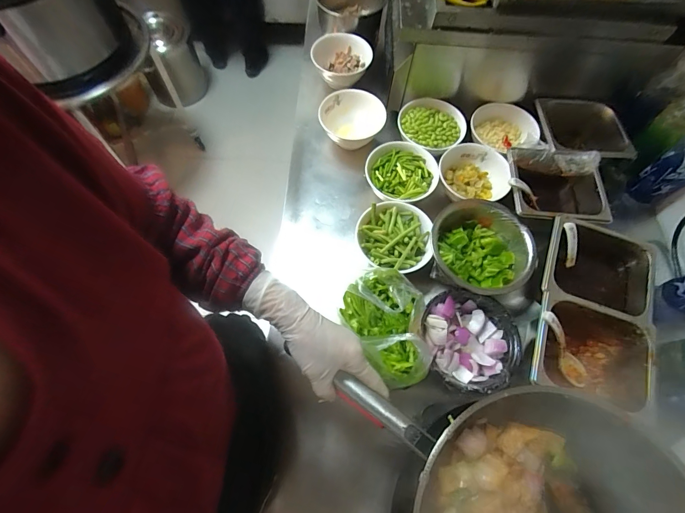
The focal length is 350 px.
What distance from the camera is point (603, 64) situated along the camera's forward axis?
2.301 feet

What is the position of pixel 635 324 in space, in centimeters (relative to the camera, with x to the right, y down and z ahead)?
(45.8, 10.6, 54.2)

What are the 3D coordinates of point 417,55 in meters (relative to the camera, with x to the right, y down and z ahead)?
(0.151, -0.406, 0.699)

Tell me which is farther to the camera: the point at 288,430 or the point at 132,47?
the point at 132,47

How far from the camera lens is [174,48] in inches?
71.99

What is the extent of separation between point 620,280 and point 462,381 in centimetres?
34.2

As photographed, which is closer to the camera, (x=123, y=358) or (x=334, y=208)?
(x=123, y=358)

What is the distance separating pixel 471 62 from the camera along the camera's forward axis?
70.3 centimetres

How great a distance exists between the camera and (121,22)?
112.2 centimetres

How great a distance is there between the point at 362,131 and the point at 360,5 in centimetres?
42.9

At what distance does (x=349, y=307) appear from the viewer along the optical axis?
0.599m

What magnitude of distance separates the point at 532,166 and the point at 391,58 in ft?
1.217

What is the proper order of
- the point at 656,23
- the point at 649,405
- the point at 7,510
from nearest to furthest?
the point at 7,510, the point at 649,405, the point at 656,23

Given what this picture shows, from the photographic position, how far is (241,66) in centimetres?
203.6

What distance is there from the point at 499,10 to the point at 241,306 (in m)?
0.674

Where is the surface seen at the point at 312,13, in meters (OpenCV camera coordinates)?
(-0.090, -0.729, 1.038)

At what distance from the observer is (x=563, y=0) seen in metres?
0.595

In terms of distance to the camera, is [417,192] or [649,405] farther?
[417,192]

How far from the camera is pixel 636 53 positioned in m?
0.671

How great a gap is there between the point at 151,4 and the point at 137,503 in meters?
2.293

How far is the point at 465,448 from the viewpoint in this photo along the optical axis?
43.2 centimetres

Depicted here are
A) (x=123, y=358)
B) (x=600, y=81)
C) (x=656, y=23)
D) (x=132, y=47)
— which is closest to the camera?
(x=123, y=358)

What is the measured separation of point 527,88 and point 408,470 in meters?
0.798
